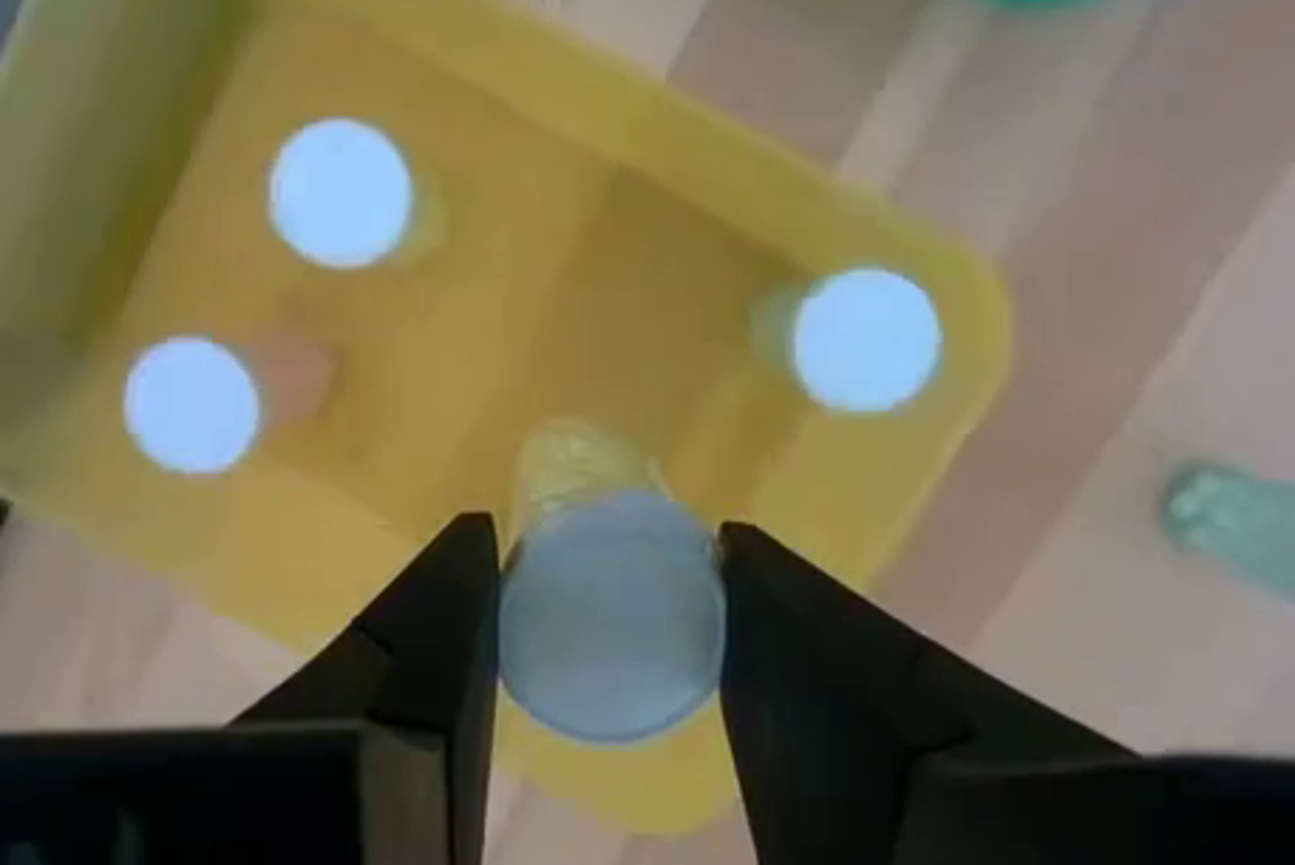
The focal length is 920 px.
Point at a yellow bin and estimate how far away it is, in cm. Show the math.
Position in the image: (559, 273)
Edges: (275, 637), (582, 45)
Size in the image = √((582 - 275)² + (637 - 45)²) = 667 px
True size ≈ 16.8 cm
Distance from the camera = focal length · true size / size in the image = 920 · 16.8 / 667 = 23.2 cm
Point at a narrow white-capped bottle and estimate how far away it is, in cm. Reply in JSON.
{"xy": [607, 614], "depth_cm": 9.5}
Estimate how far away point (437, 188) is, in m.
0.23
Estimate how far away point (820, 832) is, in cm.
7.1
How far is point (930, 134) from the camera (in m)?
0.22
